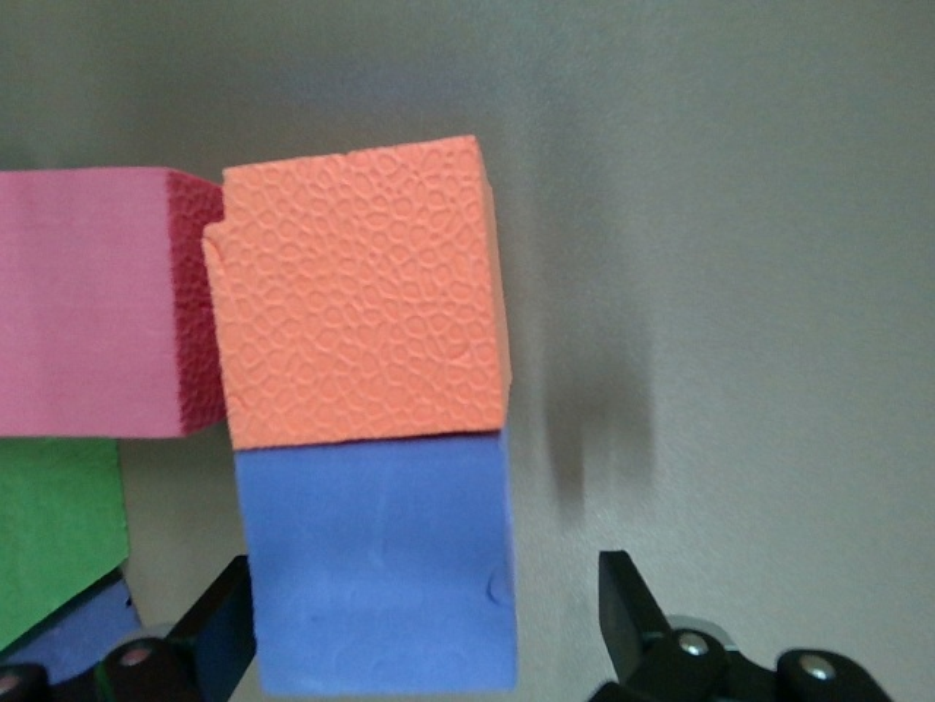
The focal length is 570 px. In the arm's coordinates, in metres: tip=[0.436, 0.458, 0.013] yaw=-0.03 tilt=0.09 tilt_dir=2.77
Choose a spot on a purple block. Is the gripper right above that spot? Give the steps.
Purple block: pixel (376, 563)
Where the gripper would land: (433, 559)
Offset right in the image ≈ -0.007 m
Offset up in the image ≈ 0.019 m
Image right, in the arm's axes = (cos(yaw), sin(yaw)) = (cos(-0.03), sin(-0.03)) = (1.000, -0.030)
Image up, in the arm's axes = (-sin(yaw), cos(yaw)) = (0.030, 1.000)
Move = offset right × image right + offset up × image up = -0.007 × (1.000, -0.030) + 0.019 × (0.030, 1.000) = (-0.006, 0.019) m
Target = tip + move = (0.436, 0.458) + (-0.006, 0.019) = (0.430, 0.477) m
Distance to move = √((-0.006)² + 0.019²) = 0.01992 m
Lined up (within 0.02 m)? 0.01992 < 0.02, so yes
